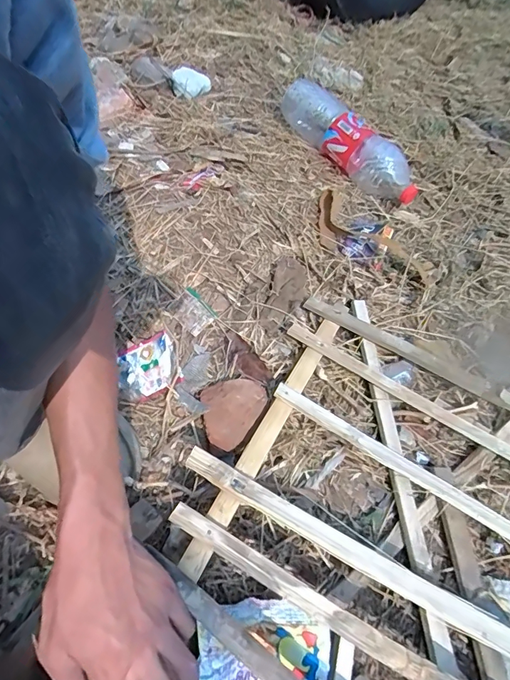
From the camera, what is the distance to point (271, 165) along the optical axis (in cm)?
71.2

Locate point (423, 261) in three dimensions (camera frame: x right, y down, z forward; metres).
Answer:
(0.264, -0.123, 0.645)

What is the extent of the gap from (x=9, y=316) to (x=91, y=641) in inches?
10.96

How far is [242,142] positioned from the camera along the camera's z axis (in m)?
0.737

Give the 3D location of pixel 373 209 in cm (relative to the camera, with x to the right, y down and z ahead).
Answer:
(20.7, -22.9, 71.7)

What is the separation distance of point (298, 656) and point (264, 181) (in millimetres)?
640

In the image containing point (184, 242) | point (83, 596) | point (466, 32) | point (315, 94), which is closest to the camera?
point (83, 596)

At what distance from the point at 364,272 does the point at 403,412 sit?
0.228 meters

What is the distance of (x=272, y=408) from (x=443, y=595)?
232 mm

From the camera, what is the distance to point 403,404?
0.513 metres

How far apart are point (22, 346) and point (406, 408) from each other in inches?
18.32

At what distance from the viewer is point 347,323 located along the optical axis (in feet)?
1.809

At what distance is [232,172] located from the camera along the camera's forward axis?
2.260 ft

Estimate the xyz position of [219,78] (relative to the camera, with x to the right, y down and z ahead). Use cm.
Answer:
(-7.6, -56.6, 87.9)

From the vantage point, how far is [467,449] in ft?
1.638

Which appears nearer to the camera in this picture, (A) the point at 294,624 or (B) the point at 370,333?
(A) the point at 294,624

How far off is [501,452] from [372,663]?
0.252m

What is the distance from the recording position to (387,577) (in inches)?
14.73

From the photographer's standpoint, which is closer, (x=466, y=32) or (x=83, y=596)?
(x=83, y=596)

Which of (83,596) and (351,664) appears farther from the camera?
(351,664)

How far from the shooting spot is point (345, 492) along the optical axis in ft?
1.538

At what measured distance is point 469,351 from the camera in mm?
571

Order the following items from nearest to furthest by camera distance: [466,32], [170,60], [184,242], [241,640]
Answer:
[241,640] → [184,242] → [170,60] → [466,32]
